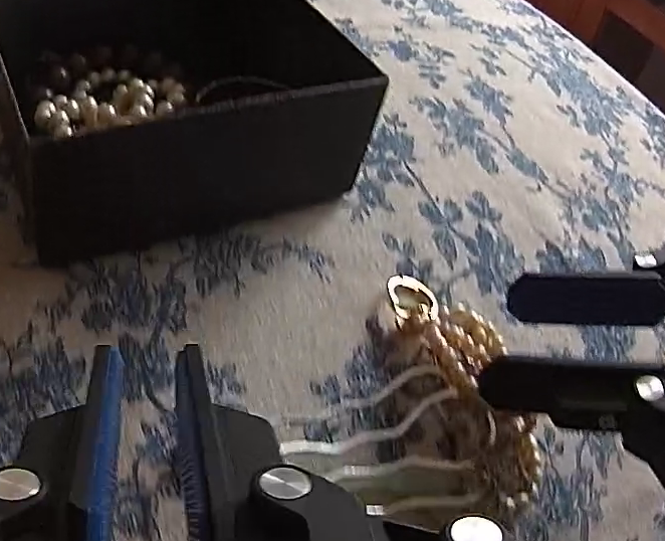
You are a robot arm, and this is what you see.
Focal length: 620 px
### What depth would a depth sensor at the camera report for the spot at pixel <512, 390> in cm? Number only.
16.5

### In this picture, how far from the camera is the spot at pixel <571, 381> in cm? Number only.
15.7

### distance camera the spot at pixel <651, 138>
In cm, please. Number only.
37.0

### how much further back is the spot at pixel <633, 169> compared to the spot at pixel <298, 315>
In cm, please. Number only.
12.6

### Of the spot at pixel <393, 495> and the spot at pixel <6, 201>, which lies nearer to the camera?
spot at pixel <393, 495>

